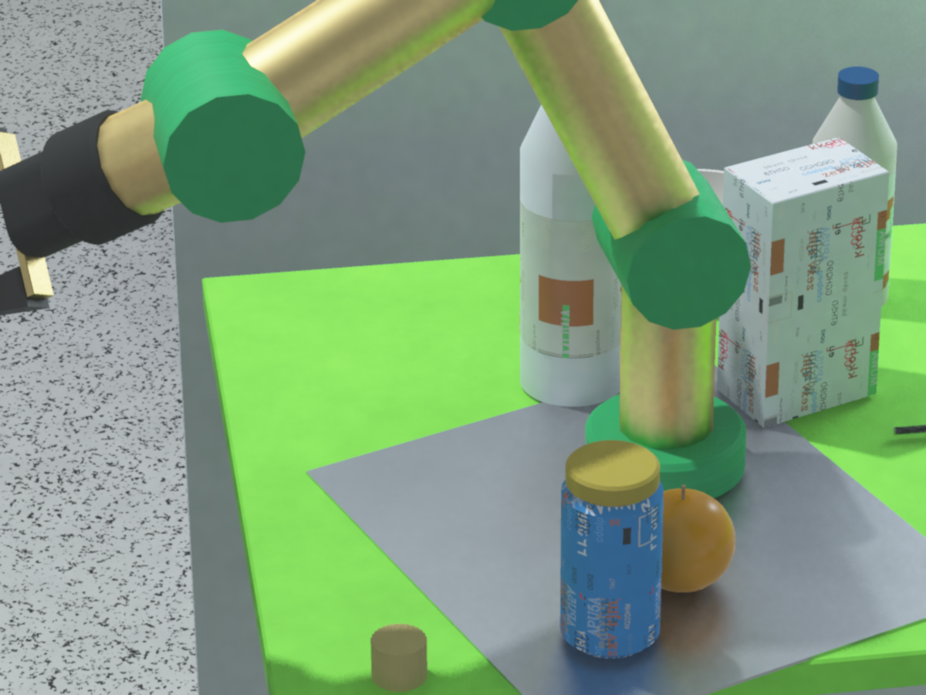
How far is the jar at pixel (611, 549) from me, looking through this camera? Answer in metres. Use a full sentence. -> The distance between the lens and the jar at pixel (611, 549) is 2.2 metres.
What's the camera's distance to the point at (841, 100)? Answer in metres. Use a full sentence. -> Judging by eye, the point at (841, 100) is 2.6 metres from the camera.
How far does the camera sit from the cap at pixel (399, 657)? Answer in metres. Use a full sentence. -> The camera sees the cap at pixel (399, 657) at a depth of 2.2 metres.
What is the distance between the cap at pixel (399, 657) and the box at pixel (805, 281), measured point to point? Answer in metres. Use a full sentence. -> The box at pixel (805, 281) lies at a distance from the cap at pixel (399, 657) of about 0.4 metres.
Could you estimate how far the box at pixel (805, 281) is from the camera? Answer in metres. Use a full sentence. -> The camera is separated from the box at pixel (805, 281) by 2.5 metres.
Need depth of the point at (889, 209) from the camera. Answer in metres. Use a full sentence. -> The range from the camera to the point at (889, 209) is 2.6 metres.
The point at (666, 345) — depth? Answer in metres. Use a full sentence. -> Judging by eye, the point at (666, 345) is 2.4 metres from the camera.
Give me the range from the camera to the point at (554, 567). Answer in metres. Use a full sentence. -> The z-distance from the camera to the point at (554, 567) is 2.4 metres.
